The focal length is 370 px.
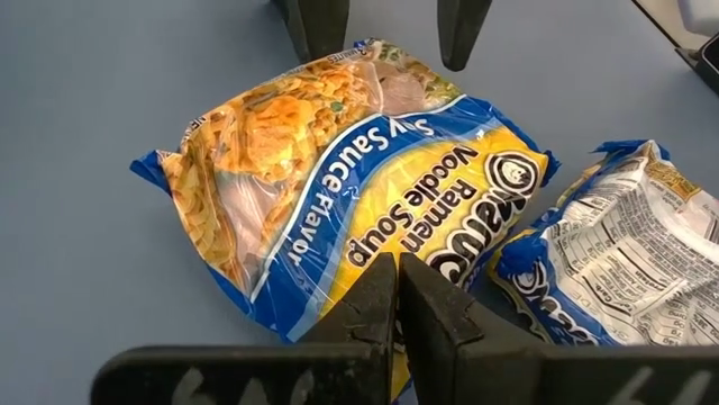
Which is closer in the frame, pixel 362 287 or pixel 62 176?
pixel 362 287

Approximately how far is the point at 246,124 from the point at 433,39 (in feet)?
0.46

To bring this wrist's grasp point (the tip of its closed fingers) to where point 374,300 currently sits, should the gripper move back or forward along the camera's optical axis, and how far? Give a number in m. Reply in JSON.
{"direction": "back", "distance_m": 0.035}

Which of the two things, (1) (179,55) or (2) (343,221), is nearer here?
(2) (343,221)

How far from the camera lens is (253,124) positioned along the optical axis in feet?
0.41

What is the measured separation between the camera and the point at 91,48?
0.16 metres

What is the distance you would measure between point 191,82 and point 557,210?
0.541ft

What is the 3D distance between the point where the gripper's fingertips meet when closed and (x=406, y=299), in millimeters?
22

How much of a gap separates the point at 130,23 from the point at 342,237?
15.7 centimetres

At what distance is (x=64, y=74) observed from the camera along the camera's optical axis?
0.501ft

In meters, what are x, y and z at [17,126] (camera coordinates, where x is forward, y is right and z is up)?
(0.137, -0.132, 0.030)

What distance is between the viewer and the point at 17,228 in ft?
0.39

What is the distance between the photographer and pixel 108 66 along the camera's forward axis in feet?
0.52

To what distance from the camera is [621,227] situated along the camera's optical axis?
0.438 feet

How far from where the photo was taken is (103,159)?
13.7 centimetres

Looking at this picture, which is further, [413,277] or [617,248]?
[617,248]

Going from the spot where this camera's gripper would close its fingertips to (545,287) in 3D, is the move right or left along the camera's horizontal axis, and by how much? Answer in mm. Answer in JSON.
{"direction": "right", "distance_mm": 52}

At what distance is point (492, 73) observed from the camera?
0.684ft

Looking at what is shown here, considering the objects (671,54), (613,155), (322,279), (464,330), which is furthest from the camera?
(671,54)

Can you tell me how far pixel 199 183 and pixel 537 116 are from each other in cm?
17.4

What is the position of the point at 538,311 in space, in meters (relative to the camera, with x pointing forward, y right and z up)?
(0.124, 0.061, -0.036)

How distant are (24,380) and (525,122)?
0.22 m

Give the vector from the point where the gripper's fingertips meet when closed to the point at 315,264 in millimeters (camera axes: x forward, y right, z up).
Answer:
(1, -25, 1)

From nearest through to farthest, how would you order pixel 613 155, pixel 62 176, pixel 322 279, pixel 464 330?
1. pixel 464 330
2. pixel 322 279
3. pixel 62 176
4. pixel 613 155

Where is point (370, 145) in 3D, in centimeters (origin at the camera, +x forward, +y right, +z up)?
(13.2, 0.3, 2.2)

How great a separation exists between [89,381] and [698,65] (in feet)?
1.25

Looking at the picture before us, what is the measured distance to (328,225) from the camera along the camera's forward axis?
0.380 feet
